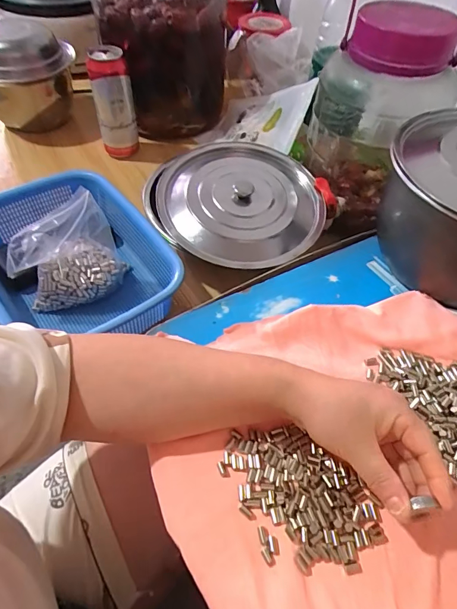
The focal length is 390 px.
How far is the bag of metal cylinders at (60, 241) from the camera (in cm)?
46.8
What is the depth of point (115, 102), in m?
0.639
